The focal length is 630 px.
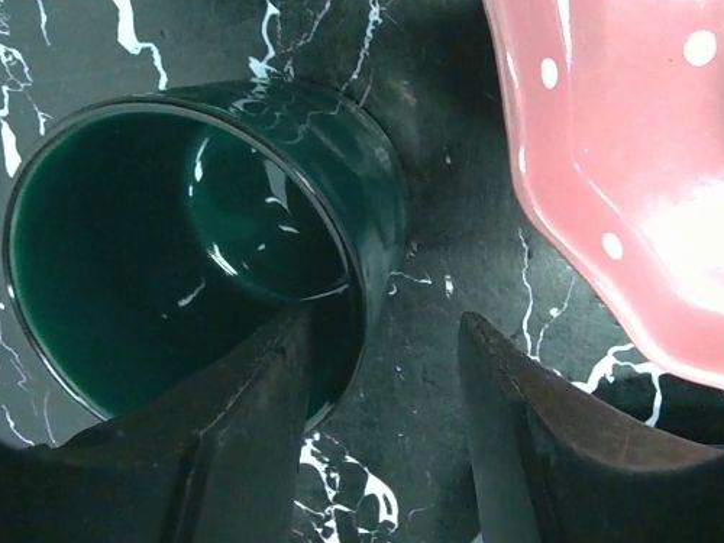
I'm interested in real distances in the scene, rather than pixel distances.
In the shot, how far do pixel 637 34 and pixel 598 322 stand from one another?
106 millimetres

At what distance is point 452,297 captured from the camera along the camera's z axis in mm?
219

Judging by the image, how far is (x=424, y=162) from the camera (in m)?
0.203

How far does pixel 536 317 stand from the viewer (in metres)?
0.214

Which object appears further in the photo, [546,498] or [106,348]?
[106,348]

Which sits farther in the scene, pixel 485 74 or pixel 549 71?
pixel 485 74

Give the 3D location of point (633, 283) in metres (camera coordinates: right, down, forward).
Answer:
(0.065, 0.003, 0.145)

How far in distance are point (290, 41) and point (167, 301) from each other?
0.091m

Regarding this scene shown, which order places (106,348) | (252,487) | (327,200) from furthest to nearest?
(106,348), (327,200), (252,487)

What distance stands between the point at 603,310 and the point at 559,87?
98 mm

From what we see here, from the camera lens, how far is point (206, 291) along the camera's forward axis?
0.210 m

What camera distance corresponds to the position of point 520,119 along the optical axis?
0.134 meters

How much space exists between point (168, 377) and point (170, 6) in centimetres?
11.8

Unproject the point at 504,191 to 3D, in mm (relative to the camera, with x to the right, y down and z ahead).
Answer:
(47, -26, 201)

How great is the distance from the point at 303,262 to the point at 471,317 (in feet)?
0.282

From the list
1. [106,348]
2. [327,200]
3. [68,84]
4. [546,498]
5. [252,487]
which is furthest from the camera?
[68,84]

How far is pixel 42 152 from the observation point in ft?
0.451

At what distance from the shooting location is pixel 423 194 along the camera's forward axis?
0.207 m

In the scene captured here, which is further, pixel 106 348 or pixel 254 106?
pixel 106 348

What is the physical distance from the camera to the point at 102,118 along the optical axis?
0.444 feet

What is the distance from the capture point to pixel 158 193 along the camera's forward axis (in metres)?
0.199

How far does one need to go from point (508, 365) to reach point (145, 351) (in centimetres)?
11.5

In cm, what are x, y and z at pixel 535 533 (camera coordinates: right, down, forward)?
(2.0, 3.0, 7.2)
